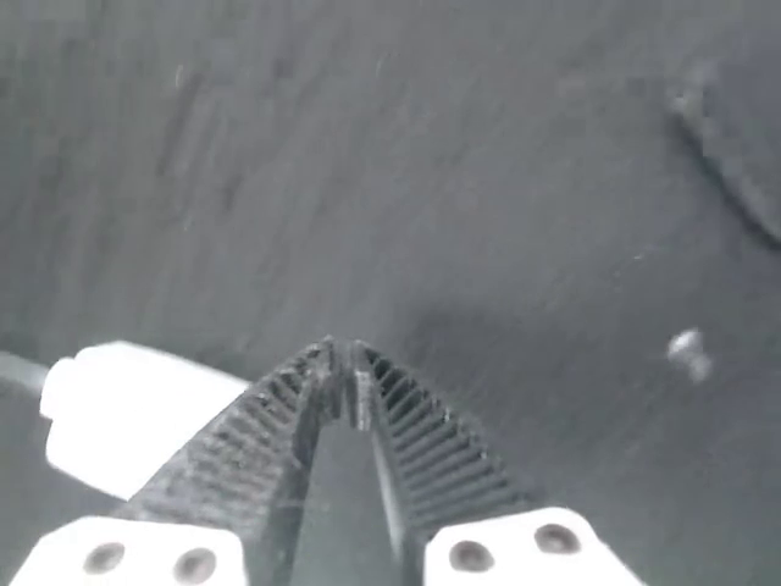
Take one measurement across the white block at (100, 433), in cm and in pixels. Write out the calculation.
Physical span ≈ 4.0 cm
Edges: (84, 483), (132, 344)
Span in pixels = √((132 - 84)² + (483 - 344)²) = 147 px
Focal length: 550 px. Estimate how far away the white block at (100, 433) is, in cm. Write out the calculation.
Depth = focal length · physical span / span in pixels = 550 · 4.0 / 147 = 15.0 cm
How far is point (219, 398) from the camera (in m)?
0.145
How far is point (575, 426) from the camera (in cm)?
14.5
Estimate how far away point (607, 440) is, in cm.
14.5
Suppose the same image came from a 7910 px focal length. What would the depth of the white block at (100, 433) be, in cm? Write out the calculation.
Depth = focal length · physical span / span in pixels = 7910 · 4.0 / 147 = 215.2 cm
